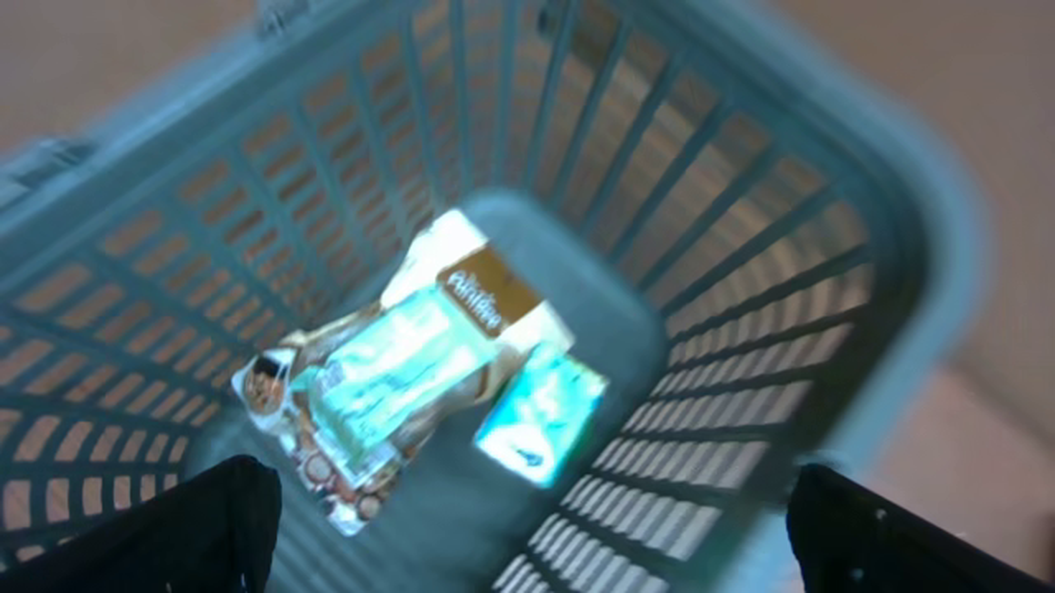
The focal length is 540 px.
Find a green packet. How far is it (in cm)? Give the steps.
Pixel: (536, 420)
Edges: (508, 469), (575, 361)
Size in the image = √((575 - 508)² + (469 - 361)²) = 127 px
Actual size ≈ 7.6 cm
Distance from the camera = focal length × actual size / size in the image = 540 × 7.6 / 127 = 32.3 cm
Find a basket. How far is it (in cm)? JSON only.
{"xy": [716, 200], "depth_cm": 32.8}
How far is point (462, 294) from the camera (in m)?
0.421
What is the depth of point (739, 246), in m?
0.338
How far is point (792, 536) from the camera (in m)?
0.096
